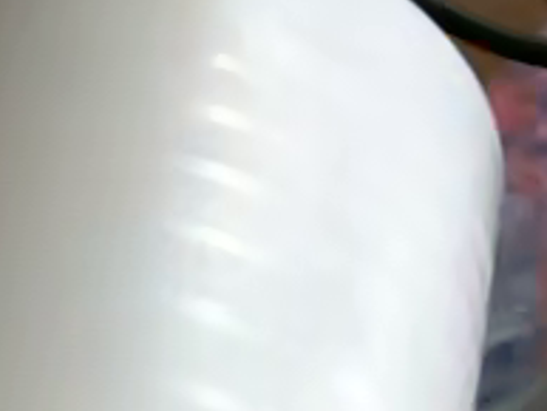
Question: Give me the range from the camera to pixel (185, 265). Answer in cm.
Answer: 8.6 cm, roughly.

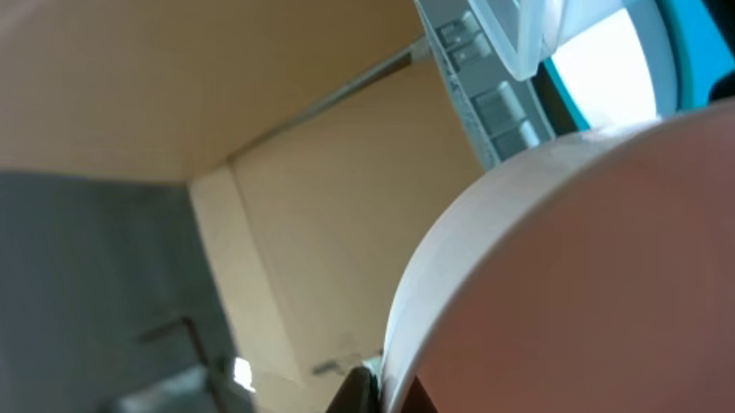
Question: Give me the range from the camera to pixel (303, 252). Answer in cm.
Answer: 115.8 cm, roughly.

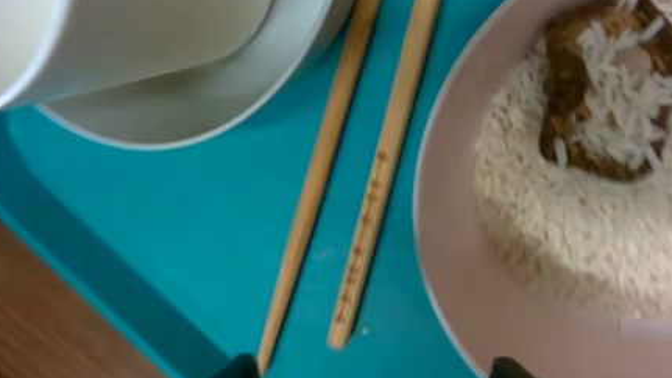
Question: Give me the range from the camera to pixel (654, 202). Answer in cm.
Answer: 13.5 cm, roughly.

